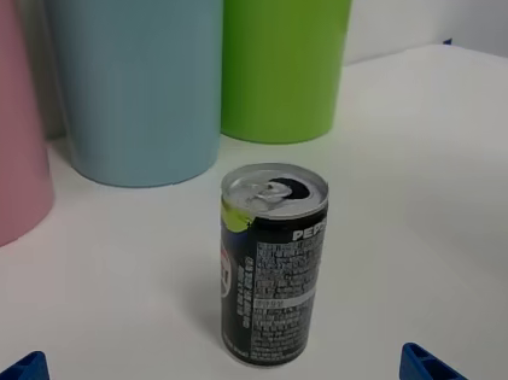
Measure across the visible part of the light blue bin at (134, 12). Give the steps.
Actual span ≈ 13.9 cm
Opposite edges: (52, 41), (221, 41)
Apparent span = 221 − 52 = 169 px
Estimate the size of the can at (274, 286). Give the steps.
Actual span ≈ 11.0 cm
Opposite edges: (274, 164), (274, 364)
Apparent span = 364 − 164 = 200 px
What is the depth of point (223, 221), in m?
0.233
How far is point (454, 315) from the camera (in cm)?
29.7
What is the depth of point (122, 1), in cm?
34.3
